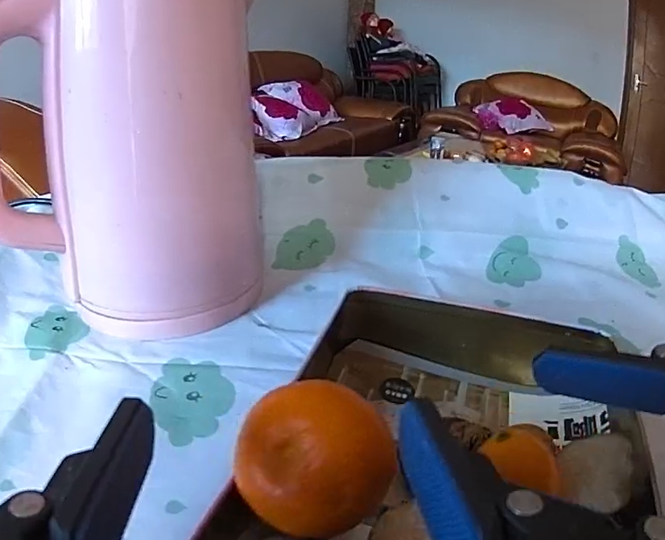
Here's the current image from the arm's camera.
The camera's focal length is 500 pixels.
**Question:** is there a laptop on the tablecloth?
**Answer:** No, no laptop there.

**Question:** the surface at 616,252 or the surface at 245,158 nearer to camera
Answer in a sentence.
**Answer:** It looks like the surface at 245,158 is nearer.

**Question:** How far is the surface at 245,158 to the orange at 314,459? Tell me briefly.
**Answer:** ~219 mm

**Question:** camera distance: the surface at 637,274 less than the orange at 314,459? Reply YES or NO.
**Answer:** NO.

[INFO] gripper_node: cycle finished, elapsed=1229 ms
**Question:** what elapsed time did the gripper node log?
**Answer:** The gripper node logged an elapsed time of 1229 ms.

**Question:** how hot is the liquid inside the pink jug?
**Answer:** Can't tell from a photo.

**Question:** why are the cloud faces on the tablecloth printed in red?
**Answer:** They're not red, the cloud faces are green.

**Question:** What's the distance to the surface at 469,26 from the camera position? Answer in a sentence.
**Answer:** I'd estimate 3896 mm.

